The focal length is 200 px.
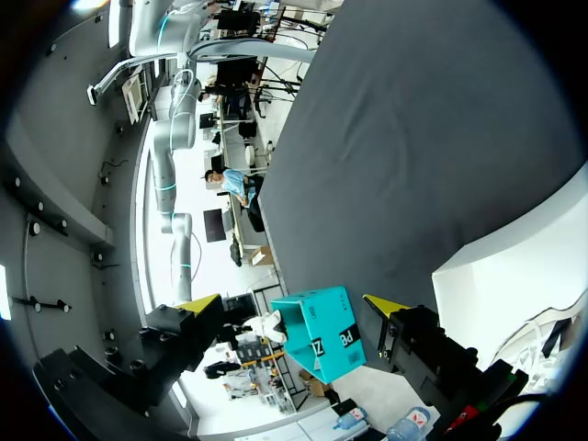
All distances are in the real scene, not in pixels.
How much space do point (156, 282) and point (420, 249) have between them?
12.004 feet

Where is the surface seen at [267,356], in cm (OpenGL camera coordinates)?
(-37.4, -199.0, -245.3)

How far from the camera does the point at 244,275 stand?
3.242m

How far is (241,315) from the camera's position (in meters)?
2.373

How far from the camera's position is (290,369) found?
3.056m

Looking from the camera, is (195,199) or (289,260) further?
(195,199)

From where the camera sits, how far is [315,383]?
2391 mm

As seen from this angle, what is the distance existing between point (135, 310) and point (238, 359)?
5.930 ft

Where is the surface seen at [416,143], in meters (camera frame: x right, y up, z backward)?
(0.225, 0.148, -0.277)

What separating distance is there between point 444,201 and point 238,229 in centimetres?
290.7

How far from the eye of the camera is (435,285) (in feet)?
0.540

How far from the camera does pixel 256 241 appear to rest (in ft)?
10.630

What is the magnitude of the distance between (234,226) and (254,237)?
0.392m

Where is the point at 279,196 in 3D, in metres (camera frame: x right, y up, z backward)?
(-0.062, 0.142, -0.947)

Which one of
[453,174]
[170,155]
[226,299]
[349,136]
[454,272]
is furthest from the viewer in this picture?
[226,299]

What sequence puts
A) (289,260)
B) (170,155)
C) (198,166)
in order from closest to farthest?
1. (170,155)
2. (289,260)
3. (198,166)

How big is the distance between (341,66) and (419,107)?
270mm

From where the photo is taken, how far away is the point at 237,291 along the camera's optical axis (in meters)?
3.099

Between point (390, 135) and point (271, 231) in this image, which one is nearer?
point (390, 135)

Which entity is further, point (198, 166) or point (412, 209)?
point (198, 166)

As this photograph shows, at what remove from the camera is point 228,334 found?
63.2 cm

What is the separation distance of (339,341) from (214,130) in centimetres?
456.6

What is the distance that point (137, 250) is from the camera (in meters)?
2.418
